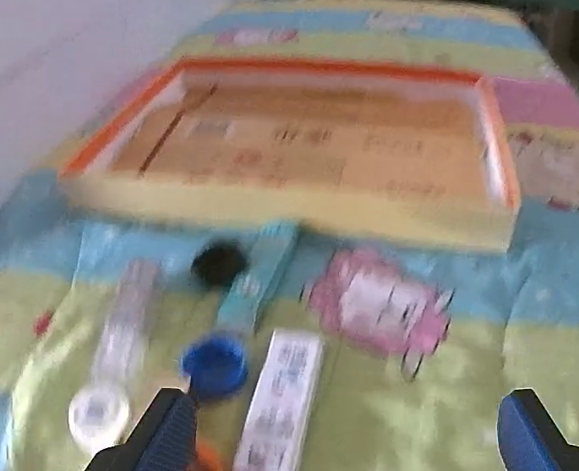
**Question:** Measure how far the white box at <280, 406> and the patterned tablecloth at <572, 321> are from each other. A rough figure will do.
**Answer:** approximately 16 cm

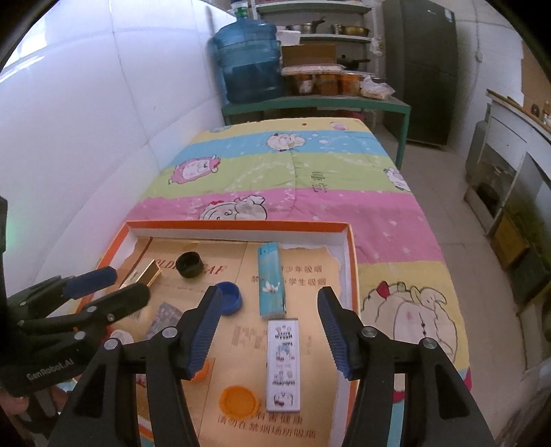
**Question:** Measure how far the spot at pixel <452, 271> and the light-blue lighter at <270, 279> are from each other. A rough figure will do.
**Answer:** approximately 95 cm

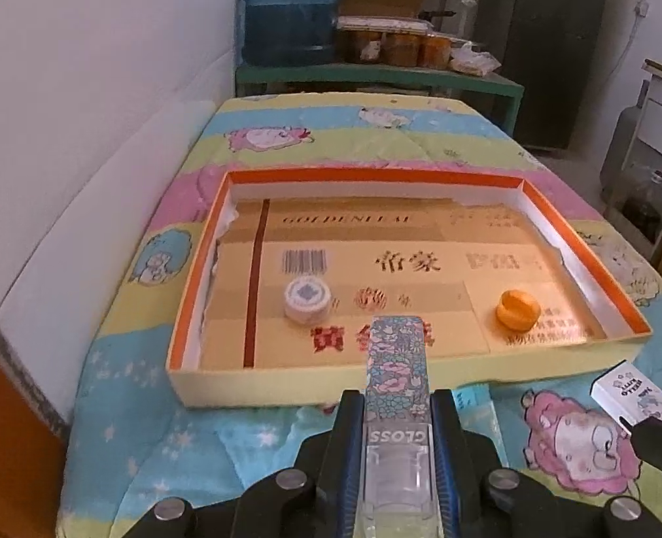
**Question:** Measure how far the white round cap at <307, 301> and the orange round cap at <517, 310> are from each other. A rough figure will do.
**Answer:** approximately 14 cm

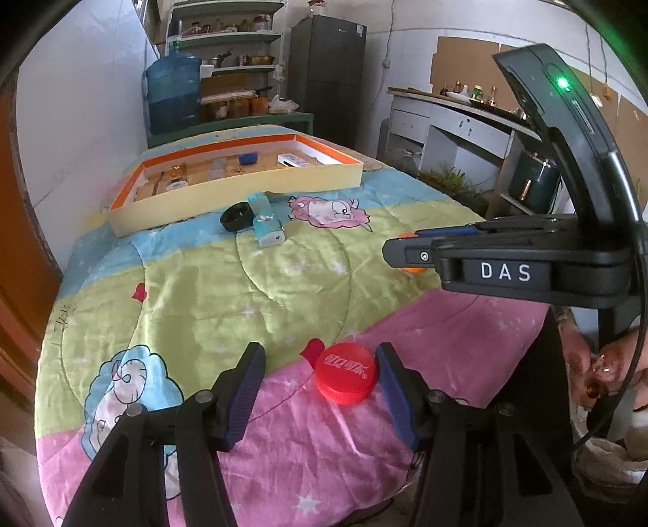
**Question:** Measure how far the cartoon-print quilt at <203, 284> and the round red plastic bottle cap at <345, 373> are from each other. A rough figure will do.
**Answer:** approximately 11 cm

